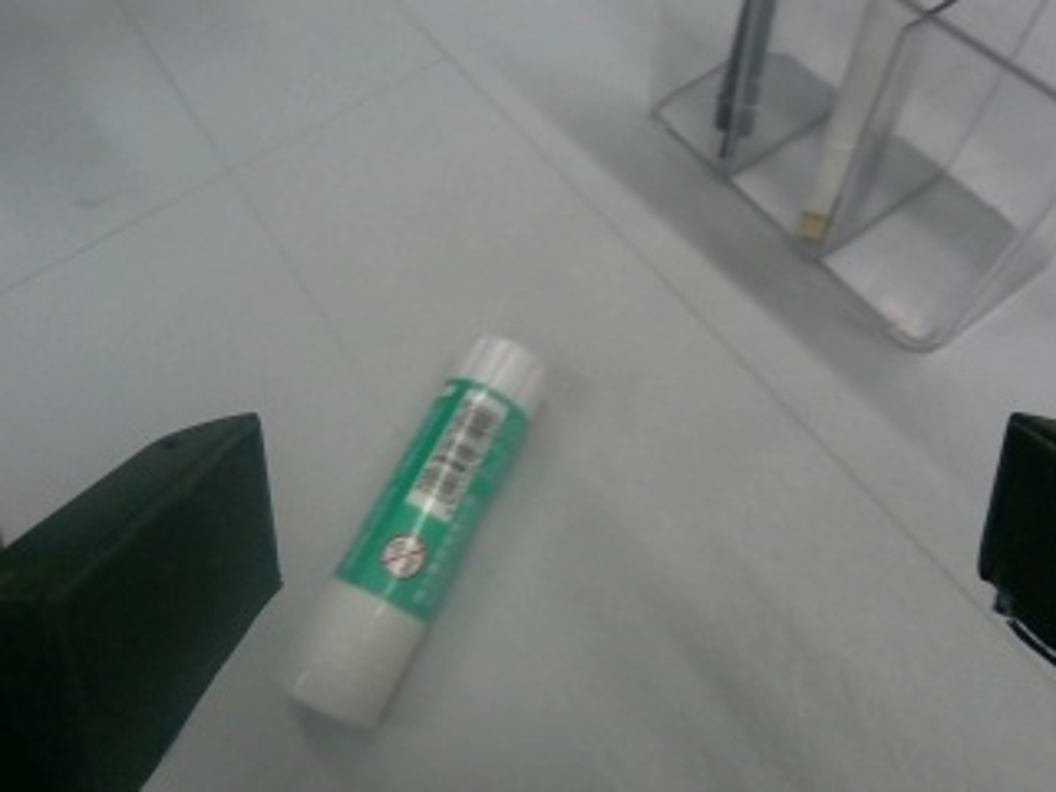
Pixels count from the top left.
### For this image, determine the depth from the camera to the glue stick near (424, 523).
Looks like 166 millimeters.

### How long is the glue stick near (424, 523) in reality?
97 millimeters or so.

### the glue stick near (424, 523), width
Just about 23 millimeters.

